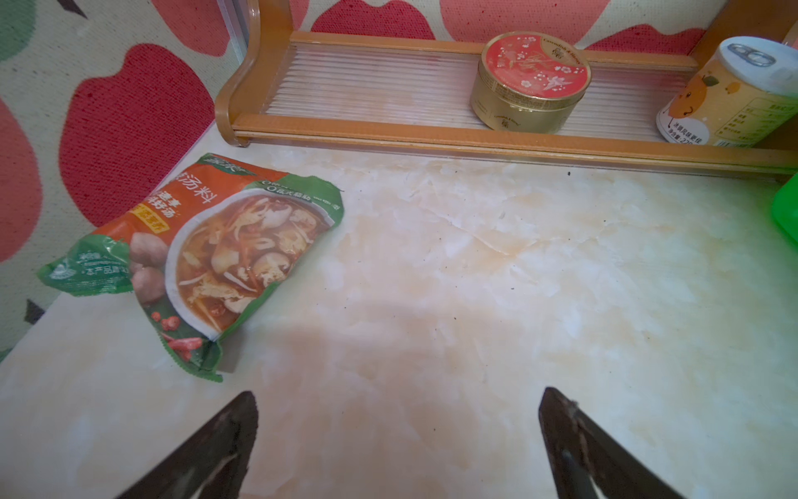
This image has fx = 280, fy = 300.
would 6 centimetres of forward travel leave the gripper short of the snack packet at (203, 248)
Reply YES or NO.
YES

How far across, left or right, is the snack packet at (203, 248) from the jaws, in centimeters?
left by 11.2 centimetres

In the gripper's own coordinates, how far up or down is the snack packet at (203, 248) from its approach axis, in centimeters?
up by 1.3 centimetres

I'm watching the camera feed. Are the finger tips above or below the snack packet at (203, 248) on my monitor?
below

